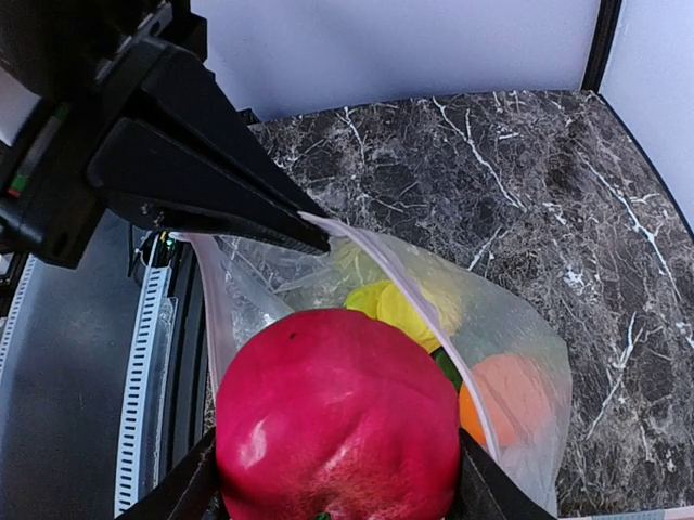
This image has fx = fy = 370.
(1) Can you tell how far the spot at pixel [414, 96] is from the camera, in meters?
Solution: 0.672 m
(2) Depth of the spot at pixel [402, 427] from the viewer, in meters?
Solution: 0.073 m
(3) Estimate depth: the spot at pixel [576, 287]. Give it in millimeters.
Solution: 388 mm
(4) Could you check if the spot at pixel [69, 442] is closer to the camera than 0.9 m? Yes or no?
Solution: yes
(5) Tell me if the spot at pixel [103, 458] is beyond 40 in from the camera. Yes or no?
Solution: no
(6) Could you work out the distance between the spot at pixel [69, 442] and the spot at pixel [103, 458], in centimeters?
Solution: 7.4 cm
